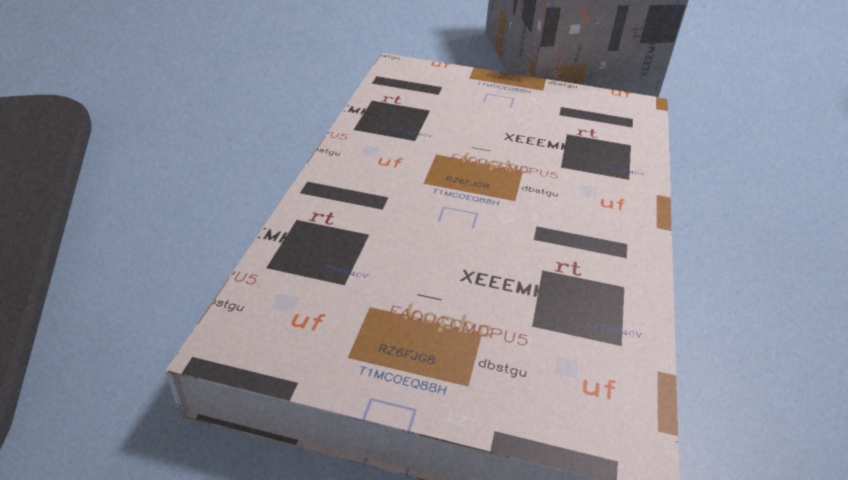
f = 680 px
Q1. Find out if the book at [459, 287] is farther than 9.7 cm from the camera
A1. Yes.

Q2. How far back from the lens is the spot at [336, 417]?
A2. Around 19.6 cm.

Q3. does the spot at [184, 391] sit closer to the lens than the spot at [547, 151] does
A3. Yes.

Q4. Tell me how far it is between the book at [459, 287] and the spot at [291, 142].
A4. Around 14.4 cm.

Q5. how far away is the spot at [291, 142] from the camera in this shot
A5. Around 33.3 cm.

